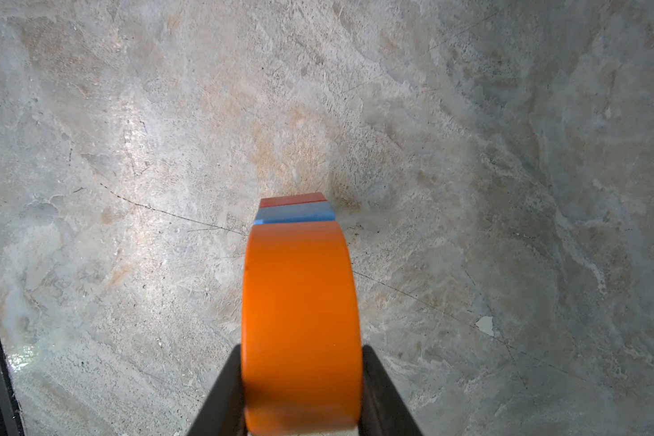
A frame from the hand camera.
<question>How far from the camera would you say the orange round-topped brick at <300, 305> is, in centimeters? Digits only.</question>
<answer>8</answer>
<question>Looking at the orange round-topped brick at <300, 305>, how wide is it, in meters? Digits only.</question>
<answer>0.03</answer>
